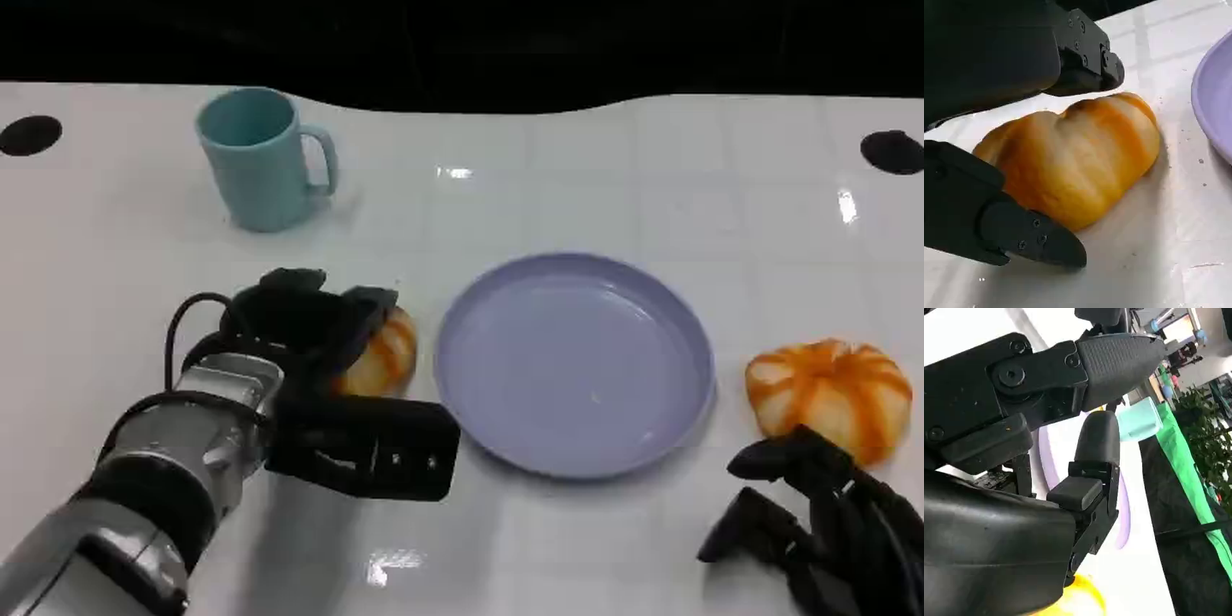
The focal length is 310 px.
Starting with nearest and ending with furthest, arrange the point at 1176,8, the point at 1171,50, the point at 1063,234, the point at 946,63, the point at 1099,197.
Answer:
the point at 946,63 → the point at 1063,234 → the point at 1099,197 → the point at 1171,50 → the point at 1176,8

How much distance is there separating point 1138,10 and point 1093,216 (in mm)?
332

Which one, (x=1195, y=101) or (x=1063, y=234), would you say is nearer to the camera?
(x=1063, y=234)

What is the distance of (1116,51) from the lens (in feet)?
1.02

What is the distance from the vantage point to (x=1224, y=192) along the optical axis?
0.450ft

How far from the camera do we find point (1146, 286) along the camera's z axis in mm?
115

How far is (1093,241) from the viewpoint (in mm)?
140

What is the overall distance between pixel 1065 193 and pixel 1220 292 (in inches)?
2.63

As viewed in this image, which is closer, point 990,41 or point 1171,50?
point 990,41

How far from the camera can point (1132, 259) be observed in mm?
127

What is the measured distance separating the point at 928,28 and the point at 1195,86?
5.32 inches

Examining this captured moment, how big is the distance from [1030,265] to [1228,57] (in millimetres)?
159

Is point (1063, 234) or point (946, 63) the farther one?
point (1063, 234)

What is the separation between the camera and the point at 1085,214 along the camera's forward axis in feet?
0.44

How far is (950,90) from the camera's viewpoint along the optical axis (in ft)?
0.22

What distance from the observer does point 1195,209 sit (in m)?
0.14

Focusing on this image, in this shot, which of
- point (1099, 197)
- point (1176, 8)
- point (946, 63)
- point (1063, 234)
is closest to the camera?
point (946, 63)

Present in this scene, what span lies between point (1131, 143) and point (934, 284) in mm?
121

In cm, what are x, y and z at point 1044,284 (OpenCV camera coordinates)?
(-1.4, 5.6, 13.1)

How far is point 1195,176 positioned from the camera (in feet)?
0.49

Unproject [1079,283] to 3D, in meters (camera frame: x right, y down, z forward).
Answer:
(0.000, 0.053, 0.126)

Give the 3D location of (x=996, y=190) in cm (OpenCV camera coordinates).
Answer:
(-2.6, 1.2, 9.6)

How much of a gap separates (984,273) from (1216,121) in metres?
0.13
